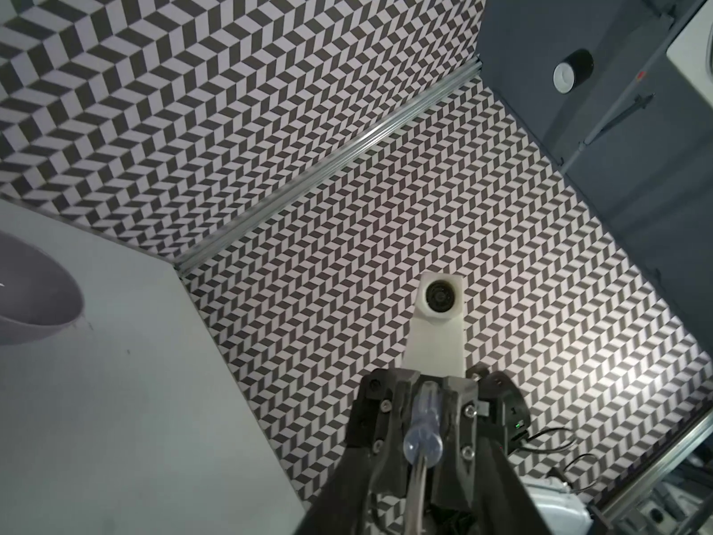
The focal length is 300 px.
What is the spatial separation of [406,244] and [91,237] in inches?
24.60

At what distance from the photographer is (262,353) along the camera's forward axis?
2.374 feet

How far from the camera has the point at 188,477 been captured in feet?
1.406

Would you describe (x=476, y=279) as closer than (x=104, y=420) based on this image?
No

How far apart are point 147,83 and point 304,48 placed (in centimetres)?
25.7

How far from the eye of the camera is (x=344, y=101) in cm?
71.0

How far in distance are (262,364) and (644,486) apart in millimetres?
888

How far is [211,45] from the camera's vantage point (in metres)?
0.489

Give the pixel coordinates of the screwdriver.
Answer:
(421, 435)

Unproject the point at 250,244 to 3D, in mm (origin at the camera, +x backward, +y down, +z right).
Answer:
(-793, -52, -264)

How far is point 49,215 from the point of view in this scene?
1.783 ft

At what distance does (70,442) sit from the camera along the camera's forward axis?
0.340 m

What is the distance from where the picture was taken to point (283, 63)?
1.863ft

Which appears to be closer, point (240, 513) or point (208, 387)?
point (240, 513)

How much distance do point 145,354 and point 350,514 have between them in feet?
1.865

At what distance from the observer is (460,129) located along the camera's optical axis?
822 mm

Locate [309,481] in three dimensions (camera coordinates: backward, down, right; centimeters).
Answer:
(-64.2, 43.2, -9.9)

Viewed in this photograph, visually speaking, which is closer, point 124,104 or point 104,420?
point 104,420
